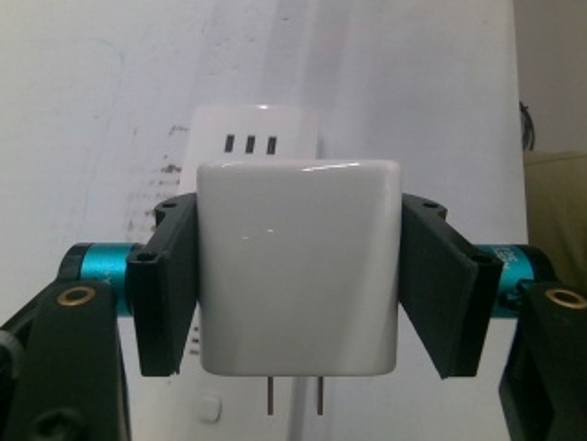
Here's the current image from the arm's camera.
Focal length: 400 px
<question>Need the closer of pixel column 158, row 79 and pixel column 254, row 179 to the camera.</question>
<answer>pixel column 254, row 179</answer>
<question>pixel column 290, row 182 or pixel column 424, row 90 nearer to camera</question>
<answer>pixel column 290, row 182</answer>
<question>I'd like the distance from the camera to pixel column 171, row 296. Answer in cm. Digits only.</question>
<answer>7.6</answer>
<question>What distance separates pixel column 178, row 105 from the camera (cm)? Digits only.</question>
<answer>30.3</answer>
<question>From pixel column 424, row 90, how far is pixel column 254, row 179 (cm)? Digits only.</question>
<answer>24.1</answer>
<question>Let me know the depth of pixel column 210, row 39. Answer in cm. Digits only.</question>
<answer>32.1</answer>
